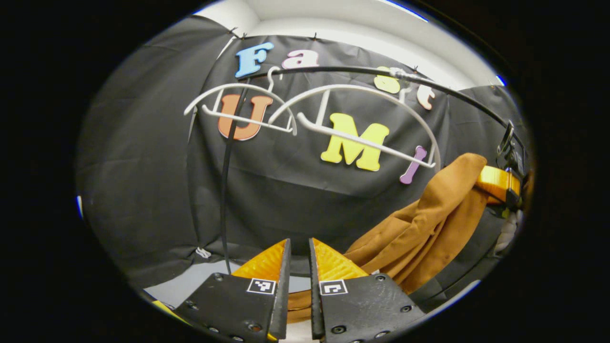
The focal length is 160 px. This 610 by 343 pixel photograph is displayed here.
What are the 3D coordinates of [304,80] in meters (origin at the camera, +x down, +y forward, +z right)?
(-0.587, 0.692, 0.001)

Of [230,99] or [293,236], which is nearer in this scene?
[230,99]

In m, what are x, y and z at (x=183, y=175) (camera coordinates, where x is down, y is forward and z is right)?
(0.006, 0.680, -0.700)

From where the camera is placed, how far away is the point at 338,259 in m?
0.097

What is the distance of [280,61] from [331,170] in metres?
0.801

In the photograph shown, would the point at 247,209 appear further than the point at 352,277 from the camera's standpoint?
Yes

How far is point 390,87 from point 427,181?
0.705 metres

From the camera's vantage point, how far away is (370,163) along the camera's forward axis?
29.56 inches

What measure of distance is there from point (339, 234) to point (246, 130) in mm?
858

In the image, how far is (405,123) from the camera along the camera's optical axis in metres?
0.720

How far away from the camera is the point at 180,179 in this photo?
65.9cm

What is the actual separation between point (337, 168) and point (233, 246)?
0.882m

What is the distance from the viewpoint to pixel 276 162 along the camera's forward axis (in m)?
0.741

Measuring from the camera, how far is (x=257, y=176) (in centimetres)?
75.4

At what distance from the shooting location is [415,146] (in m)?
0.730

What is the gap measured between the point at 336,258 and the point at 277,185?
2.254 ft

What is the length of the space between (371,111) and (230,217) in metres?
1.062

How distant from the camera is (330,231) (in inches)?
33.49

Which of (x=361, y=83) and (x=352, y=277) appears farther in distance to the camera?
(x=361, y=83)

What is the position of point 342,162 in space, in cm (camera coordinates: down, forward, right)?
(-7.1, 74.9, 19.1)

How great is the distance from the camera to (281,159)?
739 millimetres
